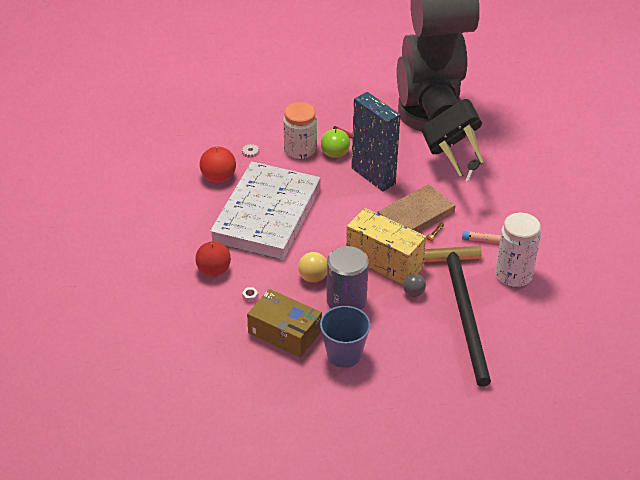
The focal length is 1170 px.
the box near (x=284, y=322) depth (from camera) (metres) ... 2.05
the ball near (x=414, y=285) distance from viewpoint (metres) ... 2.14
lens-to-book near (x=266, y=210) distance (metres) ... 2.29
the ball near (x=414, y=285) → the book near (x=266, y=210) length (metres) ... 0.35
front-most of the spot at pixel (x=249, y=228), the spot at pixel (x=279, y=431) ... spot at pixel (x=279, y=431)
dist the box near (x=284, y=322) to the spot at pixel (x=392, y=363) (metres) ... 0.20
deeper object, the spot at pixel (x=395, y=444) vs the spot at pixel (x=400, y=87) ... spot at pixel (x=400, y=87)
